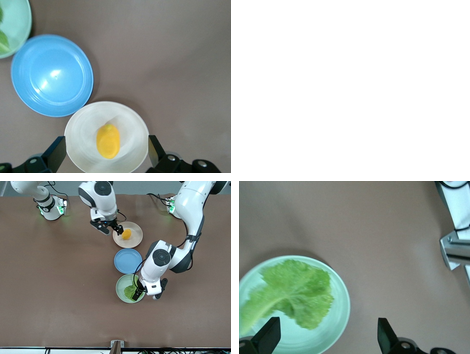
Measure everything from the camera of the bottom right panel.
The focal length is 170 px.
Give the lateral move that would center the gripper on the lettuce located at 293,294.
6.9 cm to the left

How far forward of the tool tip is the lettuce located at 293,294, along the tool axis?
12.0 cm

